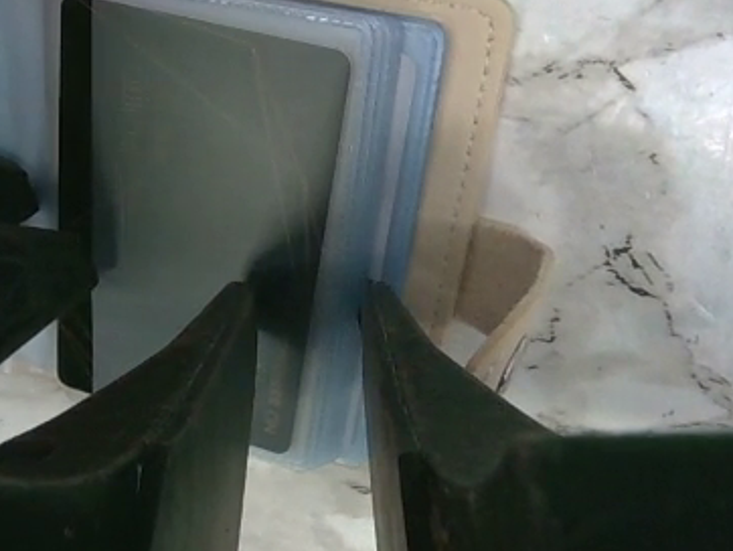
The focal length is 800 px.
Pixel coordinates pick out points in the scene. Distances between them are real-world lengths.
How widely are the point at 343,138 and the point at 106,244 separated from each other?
0.178 feet

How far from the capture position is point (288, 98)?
0.439ft

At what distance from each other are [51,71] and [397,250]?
73mm

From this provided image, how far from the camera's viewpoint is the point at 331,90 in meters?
0.13

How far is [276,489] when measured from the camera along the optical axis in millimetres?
190

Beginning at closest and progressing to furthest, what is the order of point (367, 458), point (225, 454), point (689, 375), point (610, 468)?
point (610, 468), point (225, 454), point (689, 375), point (367, 458)

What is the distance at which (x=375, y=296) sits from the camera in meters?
0.13

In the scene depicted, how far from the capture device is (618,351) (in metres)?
0.15

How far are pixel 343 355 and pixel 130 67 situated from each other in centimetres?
6.7

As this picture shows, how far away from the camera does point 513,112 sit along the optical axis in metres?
0.14

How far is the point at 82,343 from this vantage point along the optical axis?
0.550 feet

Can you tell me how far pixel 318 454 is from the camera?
0.553 feet

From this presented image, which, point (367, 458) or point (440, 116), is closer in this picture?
point (440, 116)

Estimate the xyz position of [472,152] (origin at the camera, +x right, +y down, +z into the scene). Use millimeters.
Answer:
(19, -22, 140)

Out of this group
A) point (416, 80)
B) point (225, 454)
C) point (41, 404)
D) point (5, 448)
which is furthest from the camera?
point (41, 404)

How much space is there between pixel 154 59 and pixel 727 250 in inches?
4.19

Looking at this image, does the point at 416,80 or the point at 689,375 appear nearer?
the point at 416,80

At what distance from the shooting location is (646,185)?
0.458 ft

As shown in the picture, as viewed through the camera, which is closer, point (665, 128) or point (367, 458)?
point (665, 128)

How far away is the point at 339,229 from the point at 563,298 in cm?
4.5

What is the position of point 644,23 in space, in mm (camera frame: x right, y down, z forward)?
(45, -41, 127)

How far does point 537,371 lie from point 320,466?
0.181 feet

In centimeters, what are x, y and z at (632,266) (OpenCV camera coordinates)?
(4.8, -0.2, 14.7)
